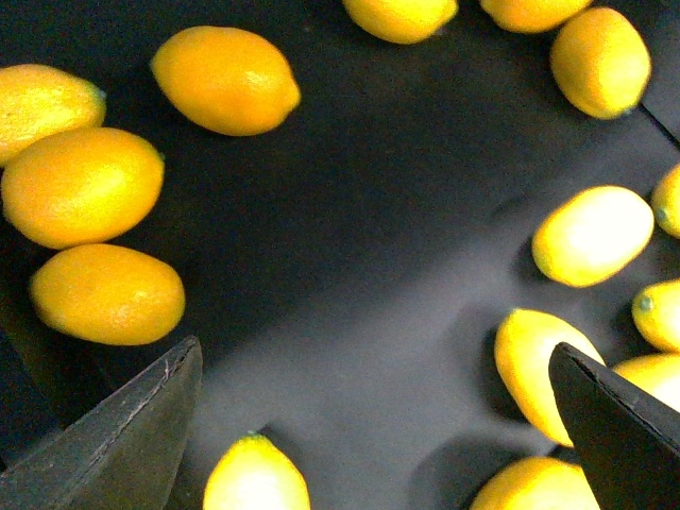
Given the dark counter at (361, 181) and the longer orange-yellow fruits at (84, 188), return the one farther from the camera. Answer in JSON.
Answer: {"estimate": "dark counter"}
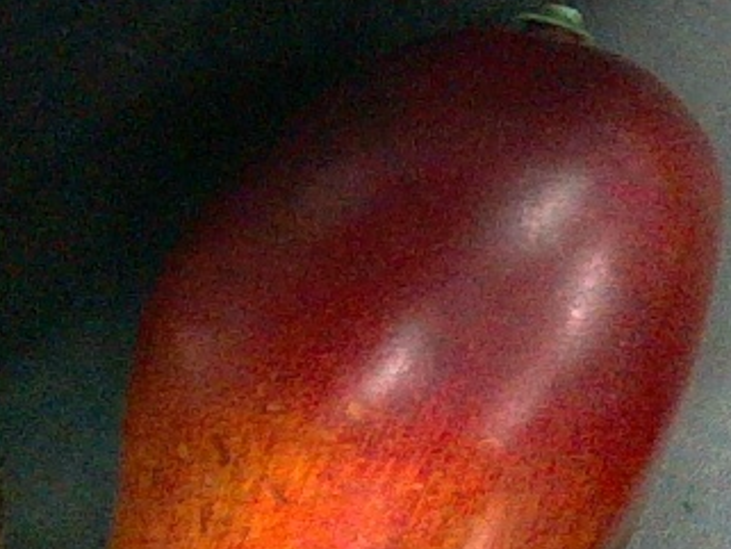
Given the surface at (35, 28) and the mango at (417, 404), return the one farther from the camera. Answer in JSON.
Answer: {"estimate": "surface at (35, 28)"}
